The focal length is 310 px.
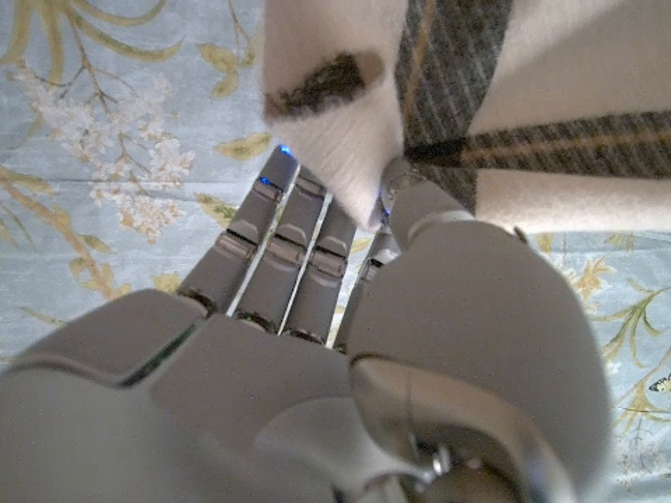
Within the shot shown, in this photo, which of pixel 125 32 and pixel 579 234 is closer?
pixel 125 32

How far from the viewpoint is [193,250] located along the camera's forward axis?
0.30 m

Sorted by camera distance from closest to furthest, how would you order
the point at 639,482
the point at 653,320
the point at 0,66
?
the point at 0,66 → the point at 653,320 → the point at 639,482

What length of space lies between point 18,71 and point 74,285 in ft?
0.56

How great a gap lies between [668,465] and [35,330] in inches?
36.25

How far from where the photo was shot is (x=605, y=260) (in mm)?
386

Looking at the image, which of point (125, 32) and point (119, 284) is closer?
point (125, 32)

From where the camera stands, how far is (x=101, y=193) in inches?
10.79

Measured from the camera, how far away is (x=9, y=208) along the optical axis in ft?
0.88

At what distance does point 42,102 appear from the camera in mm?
251

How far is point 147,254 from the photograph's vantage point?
0.971 ft

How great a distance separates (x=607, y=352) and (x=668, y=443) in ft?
0.80

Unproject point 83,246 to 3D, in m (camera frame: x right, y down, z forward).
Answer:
(-0.236, -0.004, 0.284)

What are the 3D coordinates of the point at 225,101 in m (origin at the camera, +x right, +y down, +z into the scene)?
(-0.096, -0.120, 0.272)

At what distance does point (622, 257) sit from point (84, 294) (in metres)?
0.60

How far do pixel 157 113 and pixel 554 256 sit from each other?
1.437ft

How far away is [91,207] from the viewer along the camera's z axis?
276mm

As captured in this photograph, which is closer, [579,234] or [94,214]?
[94,214]

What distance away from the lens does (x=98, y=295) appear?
0.981 ft

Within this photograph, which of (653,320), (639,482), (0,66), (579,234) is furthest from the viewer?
(639,482)

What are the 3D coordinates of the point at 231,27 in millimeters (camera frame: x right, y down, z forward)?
(-86, -169, 258)

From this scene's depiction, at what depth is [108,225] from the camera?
283mm
